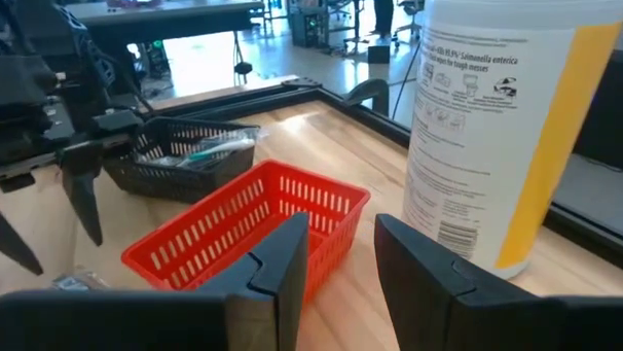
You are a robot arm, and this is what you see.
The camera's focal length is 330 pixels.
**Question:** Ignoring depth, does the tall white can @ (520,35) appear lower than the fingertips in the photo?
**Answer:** No

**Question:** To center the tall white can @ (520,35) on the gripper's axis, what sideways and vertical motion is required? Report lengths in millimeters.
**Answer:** Right: 92 millimeters; up: 59 millimeters

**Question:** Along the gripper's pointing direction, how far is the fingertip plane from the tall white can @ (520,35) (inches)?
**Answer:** 3.2 inches

